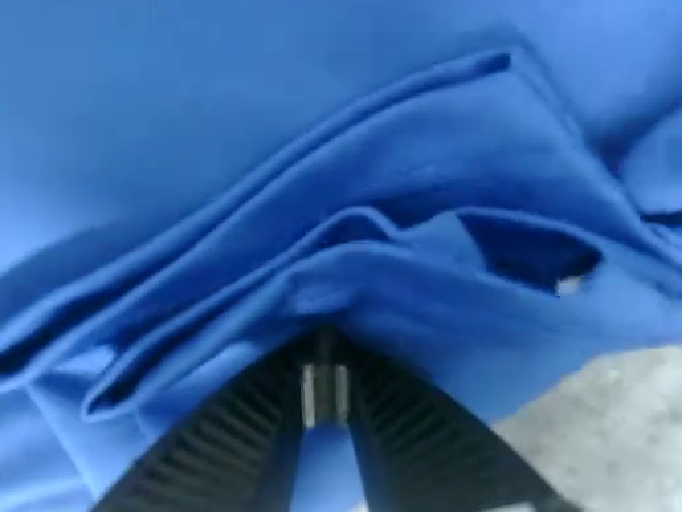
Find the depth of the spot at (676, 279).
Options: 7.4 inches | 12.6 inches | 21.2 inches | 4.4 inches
4.4 inches
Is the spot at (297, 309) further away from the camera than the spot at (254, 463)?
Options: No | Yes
Yes
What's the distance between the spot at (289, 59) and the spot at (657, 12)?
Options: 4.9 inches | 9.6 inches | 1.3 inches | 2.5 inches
2.5 inches
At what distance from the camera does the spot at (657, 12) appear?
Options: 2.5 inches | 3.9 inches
3.9 inches
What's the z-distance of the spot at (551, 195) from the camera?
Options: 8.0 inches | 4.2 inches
4.2 inches
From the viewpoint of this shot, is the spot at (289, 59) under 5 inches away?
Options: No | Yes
Yes
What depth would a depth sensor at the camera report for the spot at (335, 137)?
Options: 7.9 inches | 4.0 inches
4.0 inches
